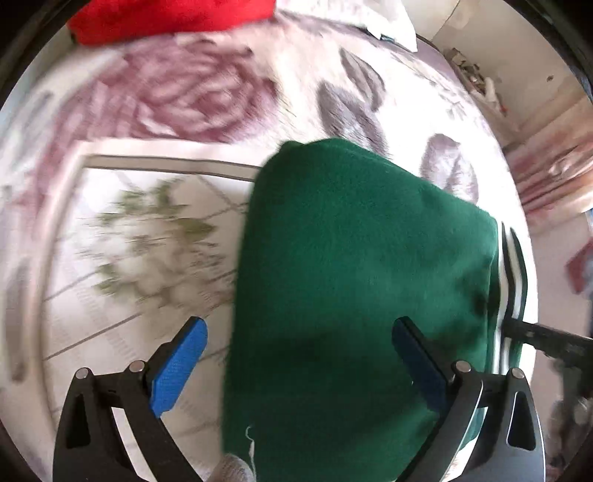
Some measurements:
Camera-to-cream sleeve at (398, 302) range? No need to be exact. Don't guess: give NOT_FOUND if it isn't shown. NOT_FOUND
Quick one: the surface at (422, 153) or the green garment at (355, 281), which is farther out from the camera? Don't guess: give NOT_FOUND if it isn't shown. The surface at (422, 153) is deeper.
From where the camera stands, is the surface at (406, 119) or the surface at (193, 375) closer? The surface at (193, 375) sits closer.
